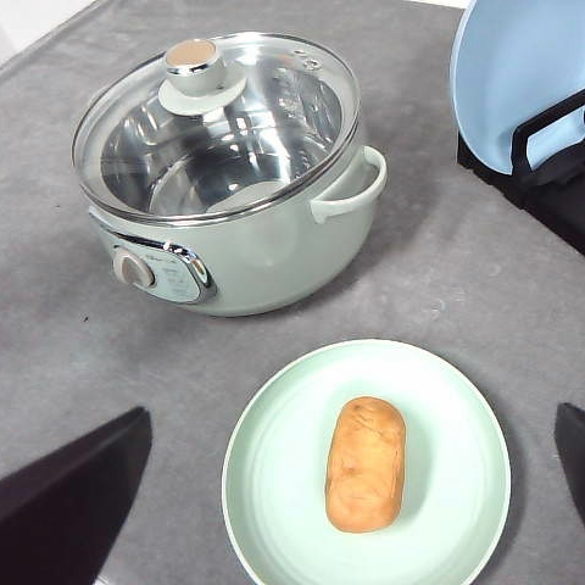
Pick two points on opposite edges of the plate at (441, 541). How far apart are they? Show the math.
True size: about 19.9 cm
Opposite edges: (224, 462), (508, 462)
Size in the image = 508 - 224 = 284 px
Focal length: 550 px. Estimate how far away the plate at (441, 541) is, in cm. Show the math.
Depth = focal length * true size / size in the image = 550 * 19.9 / 284 = 38.5 cm
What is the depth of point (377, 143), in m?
0.626
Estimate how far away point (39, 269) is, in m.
0.568
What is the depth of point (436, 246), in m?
0.527
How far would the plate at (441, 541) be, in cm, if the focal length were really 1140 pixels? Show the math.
Depth = focal length * true size / size in the image = 1140 * 19.9 / 284 = 79.9 cm
